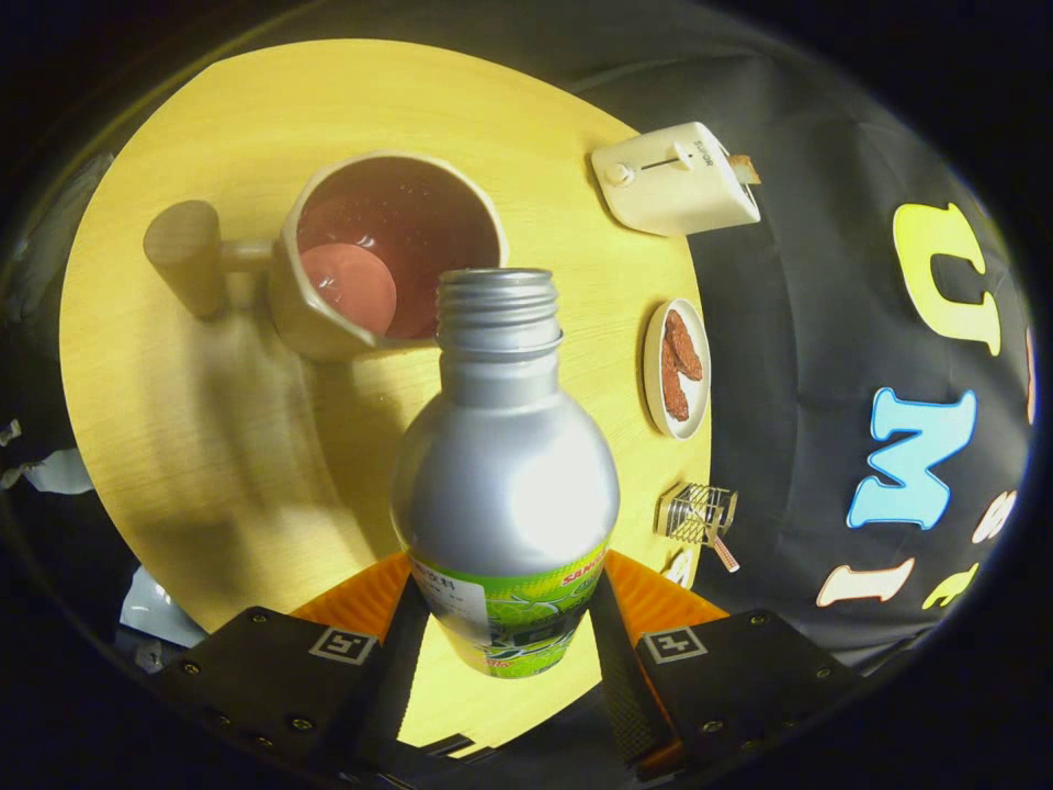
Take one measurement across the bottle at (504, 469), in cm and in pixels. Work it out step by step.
True size ≈ 5.8 cm
Edge pixels: (401, 444), (618, 497)
Apparent size = √((618 - 401)² + (497 - 444)²) = 223 px
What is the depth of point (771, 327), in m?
0.52
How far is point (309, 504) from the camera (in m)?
0.19
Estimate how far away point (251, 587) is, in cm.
16.3
